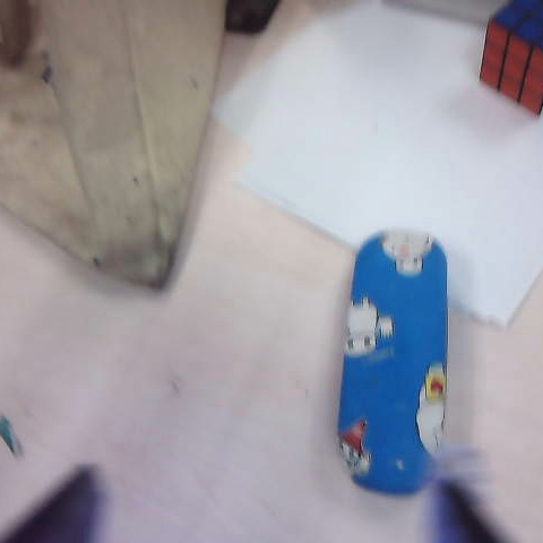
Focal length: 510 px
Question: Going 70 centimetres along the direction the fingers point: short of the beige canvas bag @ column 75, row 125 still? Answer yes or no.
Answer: No

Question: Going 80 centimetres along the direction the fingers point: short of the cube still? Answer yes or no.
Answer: No

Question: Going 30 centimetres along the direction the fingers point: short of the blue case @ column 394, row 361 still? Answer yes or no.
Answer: No

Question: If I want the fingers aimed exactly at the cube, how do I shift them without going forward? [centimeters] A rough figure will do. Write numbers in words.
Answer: Right by fifteen centimetres, then up by three centimetres

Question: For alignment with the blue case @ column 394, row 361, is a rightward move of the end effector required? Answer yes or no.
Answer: Yes

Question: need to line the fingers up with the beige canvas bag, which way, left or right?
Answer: Left

